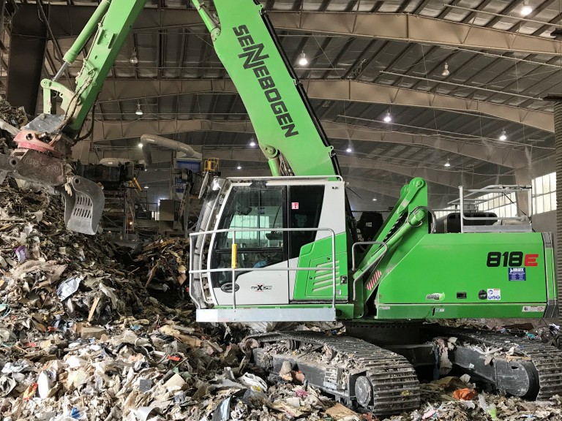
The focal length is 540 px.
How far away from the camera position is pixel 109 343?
7.01 meters

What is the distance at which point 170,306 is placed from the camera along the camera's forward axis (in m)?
11.5

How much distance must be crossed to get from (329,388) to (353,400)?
0.31 m

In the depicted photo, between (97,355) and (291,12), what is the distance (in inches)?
498

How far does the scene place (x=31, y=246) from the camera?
9.23 m

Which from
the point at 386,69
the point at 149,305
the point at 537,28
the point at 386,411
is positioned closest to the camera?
the point at 386,411

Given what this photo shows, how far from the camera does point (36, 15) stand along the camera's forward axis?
49.8ft

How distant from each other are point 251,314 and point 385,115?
827 inches

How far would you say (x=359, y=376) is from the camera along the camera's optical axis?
597 cm

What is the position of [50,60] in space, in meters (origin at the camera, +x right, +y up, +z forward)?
(-7.67, 5.01, 17.92)

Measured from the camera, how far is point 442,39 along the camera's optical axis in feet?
55.0

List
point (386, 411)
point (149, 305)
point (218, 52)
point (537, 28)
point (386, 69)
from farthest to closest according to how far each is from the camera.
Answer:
point (386, 69), point (537, 28), point (149, 305), point (218, 52), point (386, 411)

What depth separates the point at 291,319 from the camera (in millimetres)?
6353

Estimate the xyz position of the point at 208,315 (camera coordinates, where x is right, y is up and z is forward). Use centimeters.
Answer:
(-87, -125, 644)

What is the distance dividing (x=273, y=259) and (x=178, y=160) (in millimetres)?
14154

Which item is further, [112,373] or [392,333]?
[392,333]

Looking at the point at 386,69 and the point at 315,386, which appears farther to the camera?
the point at 386,69

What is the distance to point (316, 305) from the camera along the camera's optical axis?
255 inches

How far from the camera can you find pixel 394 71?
20924 millimetres

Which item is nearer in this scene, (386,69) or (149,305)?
(149,305)

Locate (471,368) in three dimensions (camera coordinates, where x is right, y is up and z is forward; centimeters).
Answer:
(247, -204, 702)

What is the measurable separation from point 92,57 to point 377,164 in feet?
95.6

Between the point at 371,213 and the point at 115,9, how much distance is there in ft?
14.4
